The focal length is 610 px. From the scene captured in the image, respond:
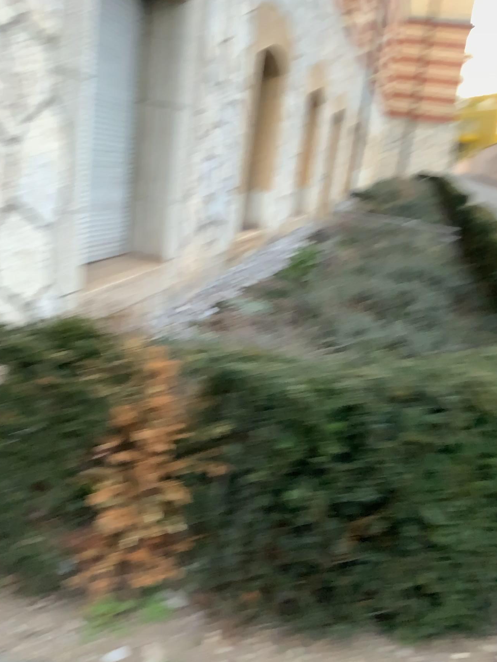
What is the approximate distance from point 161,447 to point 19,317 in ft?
4.28

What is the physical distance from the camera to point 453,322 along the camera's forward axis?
14.1 feet

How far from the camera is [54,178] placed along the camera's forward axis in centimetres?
281

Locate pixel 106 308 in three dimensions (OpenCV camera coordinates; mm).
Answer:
(-807, -128, 3471)

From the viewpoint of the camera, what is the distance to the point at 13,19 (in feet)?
7.69

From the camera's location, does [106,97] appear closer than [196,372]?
No

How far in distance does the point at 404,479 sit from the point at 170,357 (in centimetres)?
71

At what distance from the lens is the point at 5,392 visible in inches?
64.0

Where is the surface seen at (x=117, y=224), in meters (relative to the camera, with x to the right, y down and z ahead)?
(-0.89, -0.73, 4.17)

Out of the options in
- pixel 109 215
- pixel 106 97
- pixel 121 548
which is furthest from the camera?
pixel 109 215

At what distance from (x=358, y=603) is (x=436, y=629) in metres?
0.28

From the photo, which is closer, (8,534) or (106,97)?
(8,534)

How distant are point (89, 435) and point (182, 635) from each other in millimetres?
653

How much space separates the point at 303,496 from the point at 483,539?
1.68 feet

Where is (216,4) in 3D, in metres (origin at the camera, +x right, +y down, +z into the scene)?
(-0.23, -2.33, 4.36)

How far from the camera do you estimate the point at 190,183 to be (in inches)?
180

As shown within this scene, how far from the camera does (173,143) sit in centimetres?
445

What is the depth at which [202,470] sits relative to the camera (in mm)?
1806

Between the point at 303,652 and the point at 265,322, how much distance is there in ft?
7.69

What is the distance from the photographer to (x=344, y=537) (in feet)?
5.55

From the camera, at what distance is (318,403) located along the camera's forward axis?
1.54 m

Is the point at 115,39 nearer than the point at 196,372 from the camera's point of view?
No

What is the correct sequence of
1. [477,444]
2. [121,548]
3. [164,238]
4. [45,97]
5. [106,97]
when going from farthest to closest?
[164,238] → [106,97] → [45,97] → [121,548] → [477,444]
